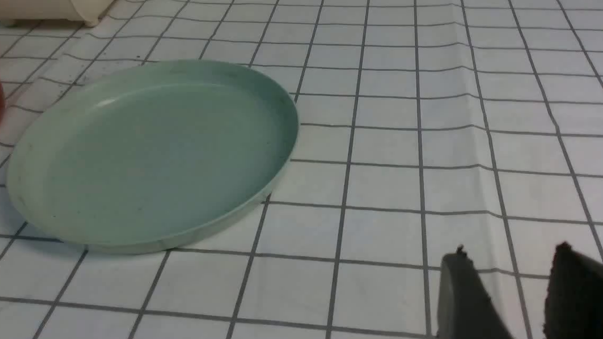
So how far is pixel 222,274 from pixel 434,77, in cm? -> About 23.6 centimetres, straight-line.
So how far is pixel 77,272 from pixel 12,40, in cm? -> About 32.0 centimetres, straight-line.
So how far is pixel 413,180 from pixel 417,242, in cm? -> About 5.0 centimetres, straight-line.
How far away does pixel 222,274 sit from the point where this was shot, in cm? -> Pixel 222,274 sits about 26.1 centimetres away.
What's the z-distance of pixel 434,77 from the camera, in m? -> About 0.387 metres.
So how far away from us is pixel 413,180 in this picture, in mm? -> Pixel 413,180 sits about 303 millimetres away.
